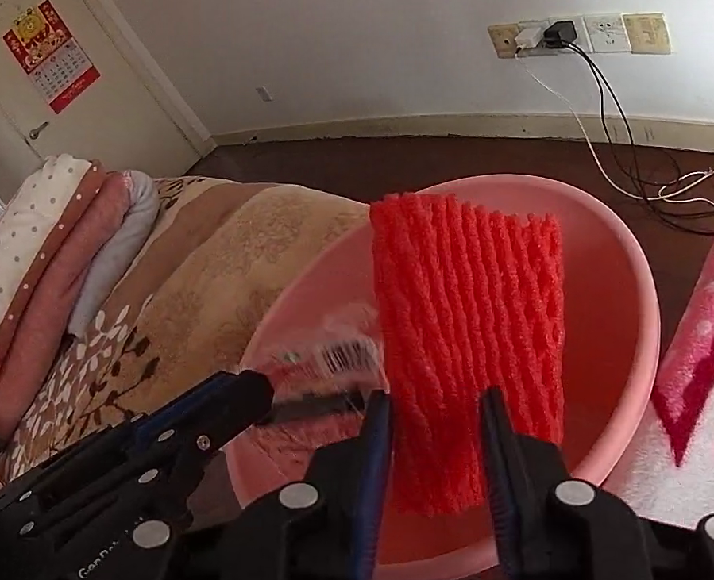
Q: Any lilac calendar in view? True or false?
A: False
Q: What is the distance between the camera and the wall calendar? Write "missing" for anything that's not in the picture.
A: Approximately 221.7 centimetres.
